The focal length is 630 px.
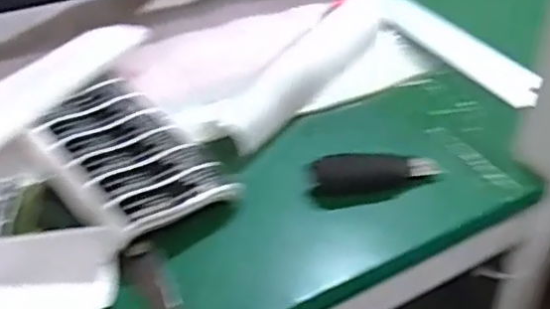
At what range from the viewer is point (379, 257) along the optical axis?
0.42 m

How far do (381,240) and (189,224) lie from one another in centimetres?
13.3

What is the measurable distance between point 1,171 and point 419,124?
1.103ft

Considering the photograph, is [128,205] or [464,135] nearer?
[128,205]

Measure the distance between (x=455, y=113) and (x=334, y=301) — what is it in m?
0.22

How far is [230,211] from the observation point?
449 millimetres

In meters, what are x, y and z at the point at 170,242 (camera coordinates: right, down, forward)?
(-0.069, 0.059, 0.423)

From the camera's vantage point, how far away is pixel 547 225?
50.4 cm

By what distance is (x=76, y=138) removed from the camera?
1.581 feet

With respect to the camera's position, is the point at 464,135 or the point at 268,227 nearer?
the point at 268,227

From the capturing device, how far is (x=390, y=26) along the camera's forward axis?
25.31 inches

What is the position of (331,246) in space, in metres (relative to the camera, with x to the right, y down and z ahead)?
(0.038, 0.063, 0.425)

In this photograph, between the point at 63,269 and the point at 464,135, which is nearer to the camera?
the point at 63,269

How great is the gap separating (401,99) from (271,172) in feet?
0.50

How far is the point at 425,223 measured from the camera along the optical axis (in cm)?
43.9

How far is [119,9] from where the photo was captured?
0.67m

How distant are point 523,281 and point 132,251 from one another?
352mm

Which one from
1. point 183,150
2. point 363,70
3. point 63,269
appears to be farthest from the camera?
point 363,70

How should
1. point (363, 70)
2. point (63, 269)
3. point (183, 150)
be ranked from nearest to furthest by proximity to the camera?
1. point (63, 269)
2. point (183, 150)
3. point (363, 70)

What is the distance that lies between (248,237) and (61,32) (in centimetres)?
34.8

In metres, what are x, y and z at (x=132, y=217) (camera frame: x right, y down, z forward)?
(-0.092, 0.041, 0.410)

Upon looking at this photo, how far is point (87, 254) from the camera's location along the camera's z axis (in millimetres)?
406

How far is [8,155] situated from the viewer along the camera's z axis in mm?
488
